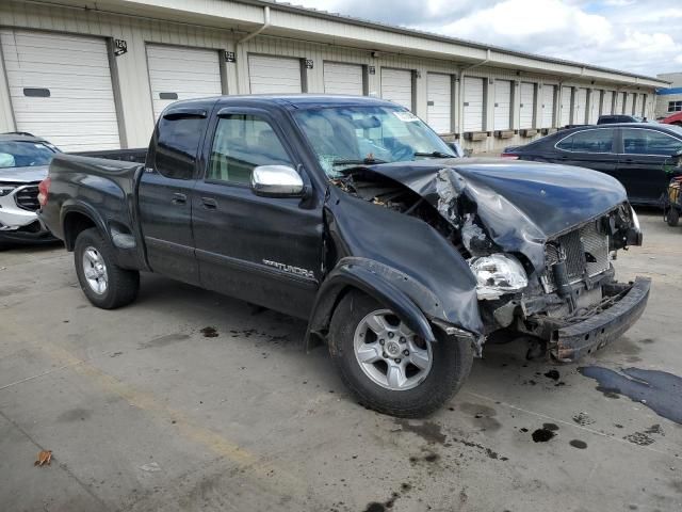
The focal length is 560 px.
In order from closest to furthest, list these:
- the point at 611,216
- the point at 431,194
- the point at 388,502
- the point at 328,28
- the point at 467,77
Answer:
the point at 388,502, the point at 431,194, the point at 611,216, the point at 328,28, the point at 467,77

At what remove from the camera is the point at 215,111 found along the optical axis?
4.32m

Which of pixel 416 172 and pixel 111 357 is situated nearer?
pixel 416 172

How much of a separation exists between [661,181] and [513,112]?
19.6 m

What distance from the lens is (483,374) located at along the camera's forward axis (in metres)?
3.85

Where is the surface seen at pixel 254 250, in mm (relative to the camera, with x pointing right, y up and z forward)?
(-610, 41, 3943)

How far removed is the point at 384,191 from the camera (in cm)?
351

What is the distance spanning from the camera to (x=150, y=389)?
376cm

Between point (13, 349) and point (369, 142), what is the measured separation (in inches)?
130

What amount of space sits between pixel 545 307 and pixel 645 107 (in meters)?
54.3

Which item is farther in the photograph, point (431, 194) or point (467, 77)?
point (467, 77)

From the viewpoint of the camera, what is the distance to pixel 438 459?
2.91m

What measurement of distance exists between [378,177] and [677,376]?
241 cm

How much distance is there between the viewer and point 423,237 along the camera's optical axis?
10.1ft

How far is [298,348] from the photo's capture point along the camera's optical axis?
14.4ft

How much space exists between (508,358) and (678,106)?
61046 mm

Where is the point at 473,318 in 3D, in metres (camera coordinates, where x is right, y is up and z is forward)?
(0.68, -0.32, 2.90)

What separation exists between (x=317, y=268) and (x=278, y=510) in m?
1.49

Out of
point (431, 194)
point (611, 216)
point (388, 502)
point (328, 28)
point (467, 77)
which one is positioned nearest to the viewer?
point (388, 502)

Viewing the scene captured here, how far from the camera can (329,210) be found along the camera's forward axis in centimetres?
347

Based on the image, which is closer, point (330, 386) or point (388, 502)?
point (388, 502)

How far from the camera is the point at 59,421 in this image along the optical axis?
133 inches

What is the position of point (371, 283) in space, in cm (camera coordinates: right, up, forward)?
(17, -15, 309)
